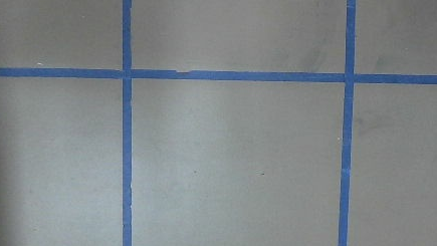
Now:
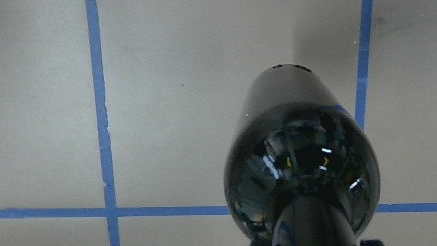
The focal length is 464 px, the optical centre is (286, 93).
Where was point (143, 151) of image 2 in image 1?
[158, 227]
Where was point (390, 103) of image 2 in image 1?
[371, 191]
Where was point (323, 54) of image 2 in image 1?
[313, 148]
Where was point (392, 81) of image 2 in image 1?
[372, 172]
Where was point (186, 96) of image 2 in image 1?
[197, 181]
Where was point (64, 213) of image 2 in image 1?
out of view
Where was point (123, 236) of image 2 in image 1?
out of view
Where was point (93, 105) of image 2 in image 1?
[121, 187]
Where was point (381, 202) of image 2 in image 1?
out of view
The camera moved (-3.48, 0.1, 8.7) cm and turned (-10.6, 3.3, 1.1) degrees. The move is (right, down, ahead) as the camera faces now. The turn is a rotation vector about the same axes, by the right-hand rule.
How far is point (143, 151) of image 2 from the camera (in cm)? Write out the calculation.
Match in image 1: (158, 227)
Lens distortion: small
With the camera's turn undone = (158, 227) rotated by (10.6, -3.3, -1.1) degrees = (136, 142)
Shift in y = 142 - 151 = -9 px, too small to triangulate
Depth by eye ≈ 44.9 cm
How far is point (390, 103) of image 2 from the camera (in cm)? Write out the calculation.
Match in image 1: (371, 191)
Lens distortion: small
With the camera's turn undone = (371, 191) rotated by (10.6, -3.3, -1.1) degrees = (343, 102)
Shift in x = 343 - 390 = -47 px
Pixels from centre = 343 - 286 = 57 px
Depth = (focal length * move right - pixels from centre * move ahead) / shift = (464 * (-3.48) - 57 * 8.7) / (-47) = (-1614.72 - 495.9) / (-47) = -2110.62 / (-47) = 44.9 cm
